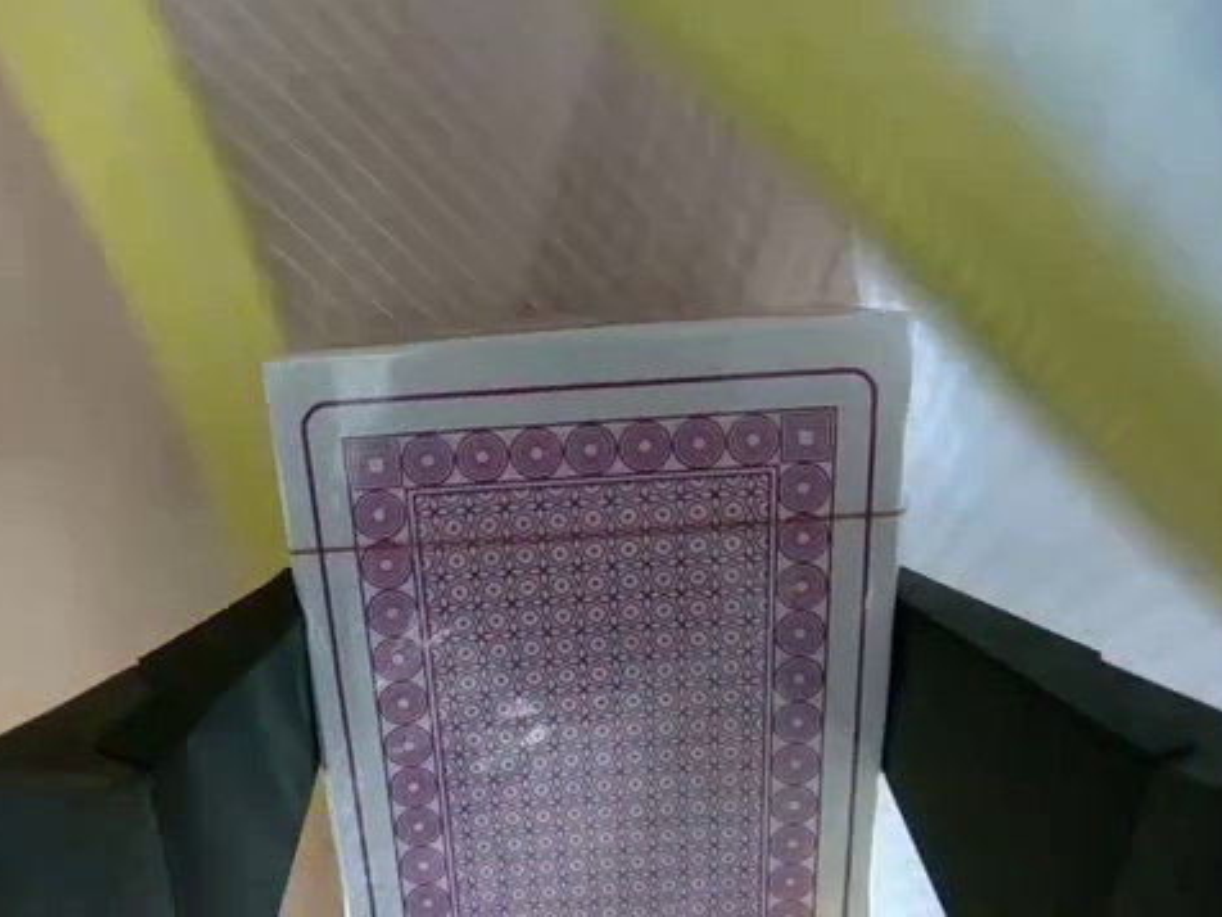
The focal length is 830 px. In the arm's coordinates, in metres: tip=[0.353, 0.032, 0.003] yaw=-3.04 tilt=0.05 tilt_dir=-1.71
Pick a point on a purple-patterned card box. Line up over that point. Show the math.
Purple-patterned card box: at (591, 663)
Where the gripper would land: (596, 598)
Offset right in the image: about -0.004 m
Offset up in the image: about 0.004 m
Image right, in the arm's axes = (cos(yaw), sin(yaw)) = (cos(-3.04), sin(-3.04)) = (-0.995, -0.101)
Image up, in the arm's axes = (-sin(yaw), cos(yaw)) = (0.101, -0.995)
Move = offset right * image right + offset up * image up = -0.004 * (-0.995, -0.101) + 0.004 * (0.101, -0.995) = (0.004, -0.004) m
Target = tip + move = (0.353, 0.032) + (0.004, -0.004) = (0.357, 0.028) m
Distance to move = sqrt(0.004^2 + (-0.004)^2) = 0.006 m
Lined up already (within 0.02 m)? 0.006 < 0.02, so yes
